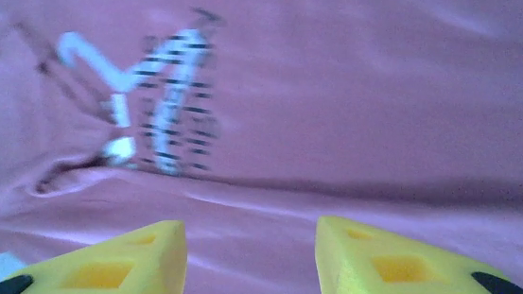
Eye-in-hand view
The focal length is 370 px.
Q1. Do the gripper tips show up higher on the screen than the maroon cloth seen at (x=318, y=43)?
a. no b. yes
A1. a.

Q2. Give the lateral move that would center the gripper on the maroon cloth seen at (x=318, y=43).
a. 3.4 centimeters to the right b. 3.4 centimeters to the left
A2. a.

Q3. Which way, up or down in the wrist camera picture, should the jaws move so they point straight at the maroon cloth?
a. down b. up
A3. b.

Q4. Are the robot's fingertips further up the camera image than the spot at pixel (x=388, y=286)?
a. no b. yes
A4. b.

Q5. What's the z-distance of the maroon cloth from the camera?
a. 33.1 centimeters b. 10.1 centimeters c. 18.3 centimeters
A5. c.

